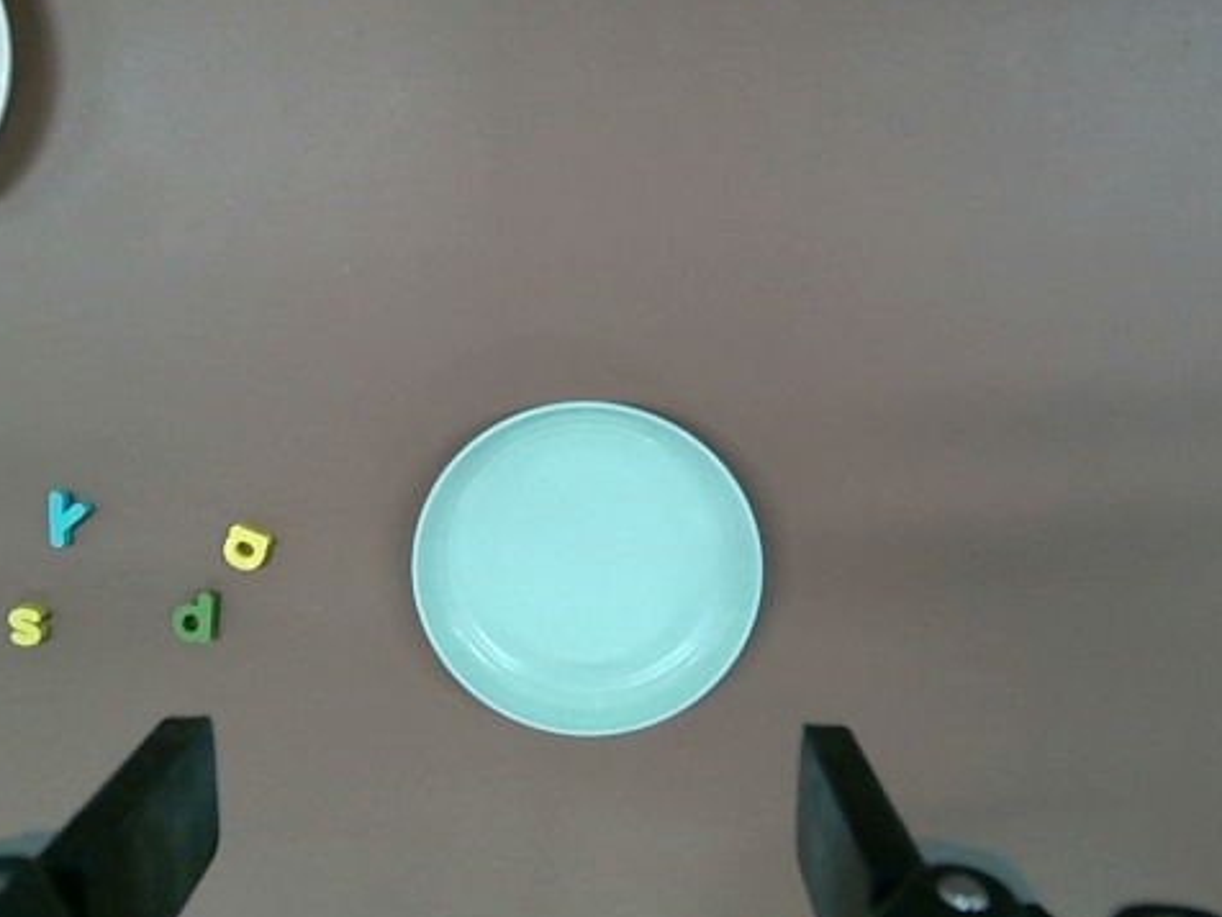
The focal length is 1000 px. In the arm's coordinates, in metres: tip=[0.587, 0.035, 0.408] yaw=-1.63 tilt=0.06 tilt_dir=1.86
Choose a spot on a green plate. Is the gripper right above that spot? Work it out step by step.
Green plate: at (589, 566)
Going straight down, the gripper lands at: (597, 389)
Error right in the image ≈ -0.007 m
Error up in the image ≈ -0.104 m
Image right, in the arm's axes = (cos(yaw), sin(yaw)) = (cos(-1.63), sin(-1.63)) = (-0.059, -0.998)
Image up, in the arm's axes = (-sin(yaw), cos(yaw)) = (0.998, -0.059)
Move = error right × image right + error up × image up = -0.007 × (-0.059, -0.998) + (-0.104) × (0.998, -0.059) = (-0.103, 0.013) m
Target = tip + move = (0.587, 0.035) + (-0.103, 0.013) = (0.484, 0.048) m
Distance to move = √((-0.103)² + 0.013²) = 0.104 m
Lined up (within 0.02 m)? 0.104 ≥ 0.02, so no
